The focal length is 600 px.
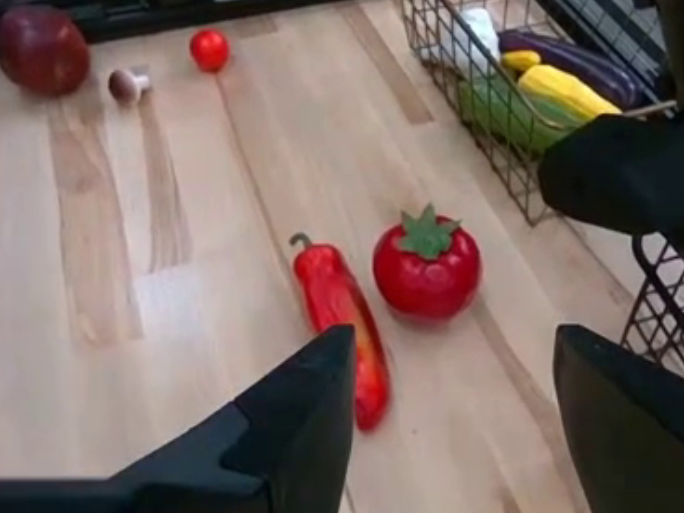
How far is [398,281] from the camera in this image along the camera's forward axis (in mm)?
365

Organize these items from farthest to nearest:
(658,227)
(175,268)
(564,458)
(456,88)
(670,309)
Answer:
(456,88), (175,268), (564,458), (670,309), (658,227)

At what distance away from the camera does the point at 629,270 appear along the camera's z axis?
0.422 metres

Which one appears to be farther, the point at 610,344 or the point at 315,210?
the point at 315,210

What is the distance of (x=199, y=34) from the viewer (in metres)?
0.546

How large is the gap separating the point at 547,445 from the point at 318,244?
20.7cm

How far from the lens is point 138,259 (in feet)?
1.449

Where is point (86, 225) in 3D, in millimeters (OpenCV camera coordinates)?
(-182, -22, 460)

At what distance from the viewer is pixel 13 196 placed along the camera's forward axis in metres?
0.479

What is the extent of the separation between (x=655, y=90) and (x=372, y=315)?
332mm

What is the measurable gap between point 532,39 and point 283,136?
242 millimetres

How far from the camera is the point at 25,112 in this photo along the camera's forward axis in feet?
1.750

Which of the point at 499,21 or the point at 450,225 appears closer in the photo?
the point at 450,225

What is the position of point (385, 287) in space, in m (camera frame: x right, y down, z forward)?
(0.028, 0.019, 0.374)

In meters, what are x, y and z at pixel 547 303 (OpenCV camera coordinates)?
(0.142, 0.033, 0.408)

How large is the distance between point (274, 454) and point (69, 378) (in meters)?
0.365

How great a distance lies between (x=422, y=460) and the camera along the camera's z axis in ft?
1.146

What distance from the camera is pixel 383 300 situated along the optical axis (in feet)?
1.359

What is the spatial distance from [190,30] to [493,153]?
1.045 feet

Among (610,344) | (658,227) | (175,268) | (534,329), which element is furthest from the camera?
(175,268)

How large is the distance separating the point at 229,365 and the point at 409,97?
0.945 ft

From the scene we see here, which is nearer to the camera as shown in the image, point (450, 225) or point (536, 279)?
point (450, 225)

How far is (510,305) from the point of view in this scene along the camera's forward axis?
0.408 m
